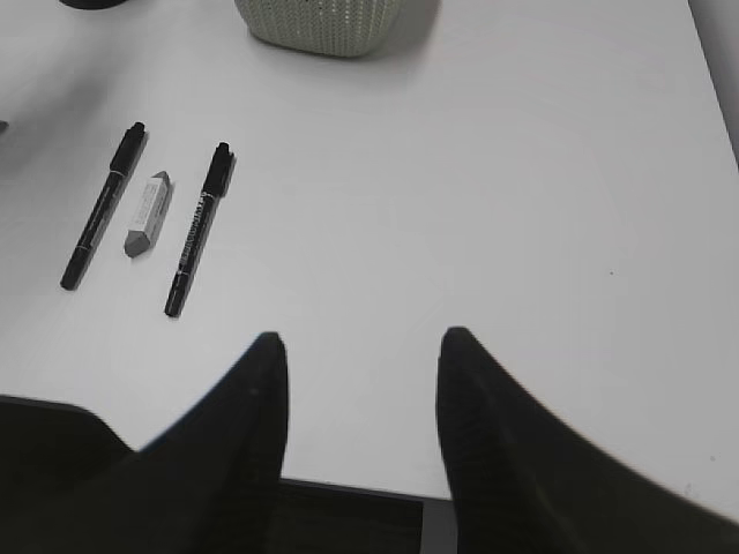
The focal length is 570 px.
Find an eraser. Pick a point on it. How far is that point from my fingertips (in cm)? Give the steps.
Where the fingertips would meet: pixel (366, 374), depth ≈ 12.1 cm
Eraser: pixel (147, 214), depth ≈ 37.5 cm
Ahead = object depth − fingertip depth = 37.5 − 12.1 = 25.4 cm
Right of the fingertips ≈ -14.6 cm
Down from the fingertips ≈ -5.3 cm
Distance = √(ahead² + right² + down²) = √(25.4² + (-14.6)² + (-5.3)²) = 29.8 cm
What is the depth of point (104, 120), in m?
0.433
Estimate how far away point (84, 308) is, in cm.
35.3
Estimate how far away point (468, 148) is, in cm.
44.0
